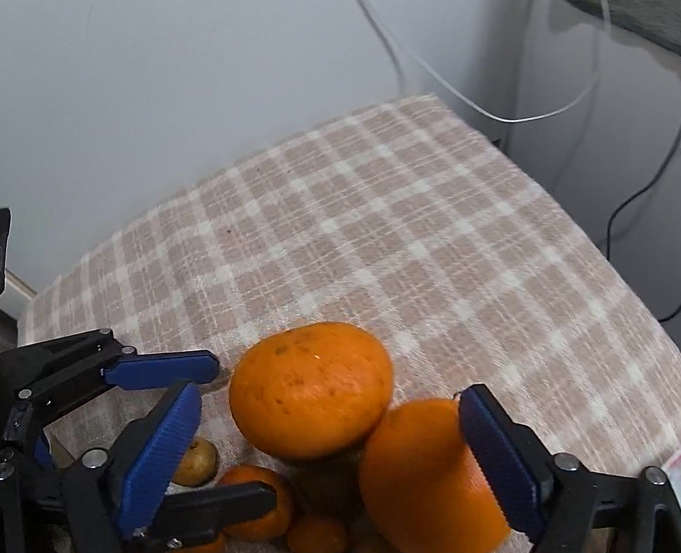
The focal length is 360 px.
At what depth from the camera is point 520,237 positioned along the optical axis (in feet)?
0.72

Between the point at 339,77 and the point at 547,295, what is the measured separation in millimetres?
245

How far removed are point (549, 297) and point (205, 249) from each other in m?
0.23

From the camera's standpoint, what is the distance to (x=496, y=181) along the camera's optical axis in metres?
0.25

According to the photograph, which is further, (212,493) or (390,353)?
(390,353)

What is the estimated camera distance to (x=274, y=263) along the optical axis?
0.23 m

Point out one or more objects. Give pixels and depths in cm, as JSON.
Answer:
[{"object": "checked bench", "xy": [383, 247], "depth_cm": 22.8}]

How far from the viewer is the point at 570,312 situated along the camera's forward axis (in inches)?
7.26

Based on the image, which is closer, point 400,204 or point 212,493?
point 212,493

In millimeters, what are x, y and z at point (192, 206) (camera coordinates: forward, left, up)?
(273, 120, 58)

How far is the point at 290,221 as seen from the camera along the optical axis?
9.87 inches

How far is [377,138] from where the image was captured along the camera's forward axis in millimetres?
290

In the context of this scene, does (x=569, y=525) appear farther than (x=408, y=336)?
No

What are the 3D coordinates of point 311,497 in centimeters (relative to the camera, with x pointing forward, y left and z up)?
(13.9, 1.2, -9.9)

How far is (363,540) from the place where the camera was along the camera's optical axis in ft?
0.42

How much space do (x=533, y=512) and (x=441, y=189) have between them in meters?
0.23

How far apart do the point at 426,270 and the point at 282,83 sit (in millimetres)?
194

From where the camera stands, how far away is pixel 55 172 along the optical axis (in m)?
0.21
